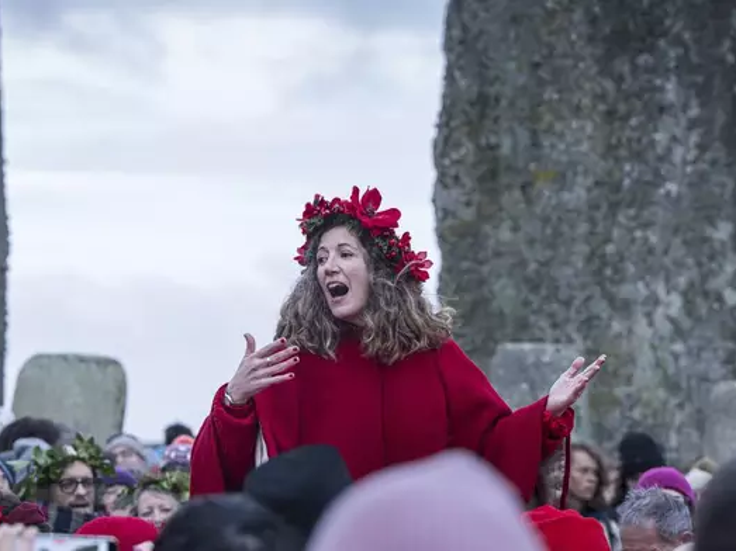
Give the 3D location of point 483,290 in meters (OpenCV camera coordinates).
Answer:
(0.75, 0.10, 20.32)

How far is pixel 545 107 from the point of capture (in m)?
20.4

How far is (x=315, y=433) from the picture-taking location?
25.4ft

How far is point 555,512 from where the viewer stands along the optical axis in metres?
6.88

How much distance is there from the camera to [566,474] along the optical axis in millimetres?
7968

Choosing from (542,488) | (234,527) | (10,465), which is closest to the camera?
(234,527)

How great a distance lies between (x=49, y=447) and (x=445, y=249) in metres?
8.03

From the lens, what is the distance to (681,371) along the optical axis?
19886 millimetres

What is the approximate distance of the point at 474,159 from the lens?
20393 millimetres

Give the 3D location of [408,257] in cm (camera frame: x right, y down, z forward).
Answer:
(11, -5, 819)

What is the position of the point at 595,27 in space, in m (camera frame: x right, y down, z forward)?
(1.47, -1.60, 20.24)

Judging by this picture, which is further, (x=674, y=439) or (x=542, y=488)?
(x=674, y=439)

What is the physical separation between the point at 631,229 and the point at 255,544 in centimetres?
1639

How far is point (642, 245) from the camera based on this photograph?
20105 millimetres

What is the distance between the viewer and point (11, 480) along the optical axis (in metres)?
11.6

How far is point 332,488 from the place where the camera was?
173 inches

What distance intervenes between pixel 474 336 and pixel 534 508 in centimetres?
1236

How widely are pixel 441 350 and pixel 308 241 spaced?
47 centimetres

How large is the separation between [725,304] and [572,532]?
13459 mm

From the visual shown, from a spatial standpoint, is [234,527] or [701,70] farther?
[701,70]

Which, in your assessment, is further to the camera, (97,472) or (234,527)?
(97,472)

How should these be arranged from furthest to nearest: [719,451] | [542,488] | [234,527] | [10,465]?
1. [719,451]
2. [10,465]
3. [542,488]
4. [234,527]

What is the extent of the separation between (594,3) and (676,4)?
1.73 ft
